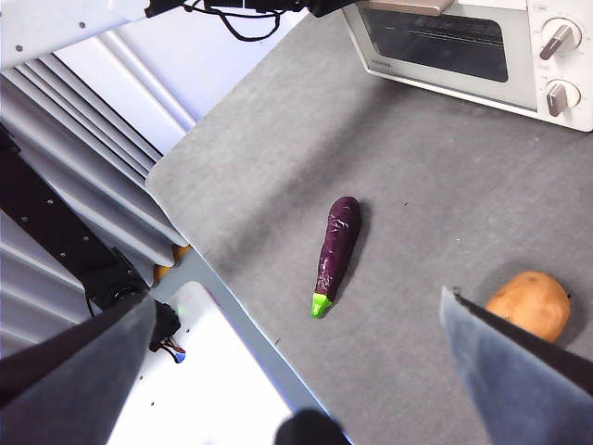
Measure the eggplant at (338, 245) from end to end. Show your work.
Real size ≈ 15.4 cm
Edges: (325, 309), (349, 197)
Size in pixels = sqrt((349 - 325)^2 + (309 - 197)^2) = 115 px
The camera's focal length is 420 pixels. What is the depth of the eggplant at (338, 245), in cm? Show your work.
Depth = focal length * real size / size in pixels = 420 * 15.4 / 115 = 56.2 cm
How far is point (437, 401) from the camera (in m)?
0.42
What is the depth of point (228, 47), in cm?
148.6
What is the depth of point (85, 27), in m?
0.39
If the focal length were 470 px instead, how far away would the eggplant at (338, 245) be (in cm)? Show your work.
Depth = focal length * real size / size in pixels = 470 * 15.4 / 115 = 62.9 cm
